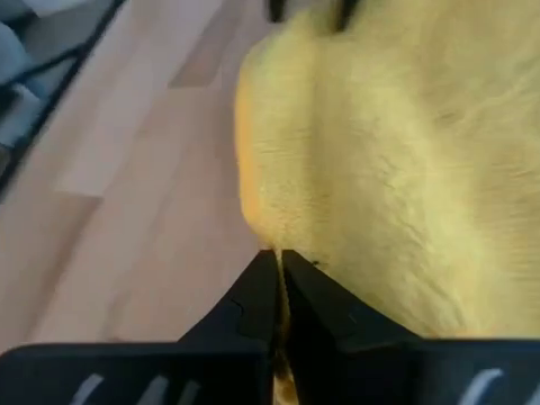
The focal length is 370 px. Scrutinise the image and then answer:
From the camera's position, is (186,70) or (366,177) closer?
(366,177)

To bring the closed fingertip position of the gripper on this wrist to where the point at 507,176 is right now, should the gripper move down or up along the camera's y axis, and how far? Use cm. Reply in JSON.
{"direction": "up", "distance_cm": 2.7}

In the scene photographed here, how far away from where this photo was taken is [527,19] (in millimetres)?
134

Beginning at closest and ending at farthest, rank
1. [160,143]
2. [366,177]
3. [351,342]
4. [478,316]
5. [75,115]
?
1. [351,342]
2. [478,316]
3. [366,177]
4. [160,143]
5. [75,115]

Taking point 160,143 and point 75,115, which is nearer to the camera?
point 160,143

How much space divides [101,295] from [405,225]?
11.9 cm

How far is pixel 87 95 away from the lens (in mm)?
235

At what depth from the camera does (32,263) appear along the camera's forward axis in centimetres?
17.2

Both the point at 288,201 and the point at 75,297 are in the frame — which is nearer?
the point at 288,201

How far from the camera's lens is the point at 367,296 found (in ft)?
0.35

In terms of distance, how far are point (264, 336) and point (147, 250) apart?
101 mm

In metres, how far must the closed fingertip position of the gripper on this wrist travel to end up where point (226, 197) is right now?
0.05

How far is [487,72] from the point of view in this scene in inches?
5.17

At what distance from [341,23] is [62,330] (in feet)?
0.57

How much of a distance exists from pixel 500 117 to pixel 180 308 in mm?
125

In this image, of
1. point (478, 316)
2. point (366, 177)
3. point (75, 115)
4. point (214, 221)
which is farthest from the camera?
point (75, 115)

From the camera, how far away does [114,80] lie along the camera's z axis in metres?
0.23

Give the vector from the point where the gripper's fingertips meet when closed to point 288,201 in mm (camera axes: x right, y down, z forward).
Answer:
(4, -19, 19)

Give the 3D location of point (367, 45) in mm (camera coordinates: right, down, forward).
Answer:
(39, -63, 151)

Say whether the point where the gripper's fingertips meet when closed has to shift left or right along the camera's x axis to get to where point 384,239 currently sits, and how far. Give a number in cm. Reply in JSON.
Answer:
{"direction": "right", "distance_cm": 3.2}

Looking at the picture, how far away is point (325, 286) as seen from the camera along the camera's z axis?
0.266 ft

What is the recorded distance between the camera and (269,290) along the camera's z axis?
3.10 inches

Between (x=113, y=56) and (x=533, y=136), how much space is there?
244mm

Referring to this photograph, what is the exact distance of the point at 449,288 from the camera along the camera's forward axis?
0.331ft

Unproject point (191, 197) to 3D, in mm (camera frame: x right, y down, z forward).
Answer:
(-33, -2, 154)

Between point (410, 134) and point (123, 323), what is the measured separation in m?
0.12

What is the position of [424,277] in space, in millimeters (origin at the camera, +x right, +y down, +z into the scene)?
(42, 21, 104)
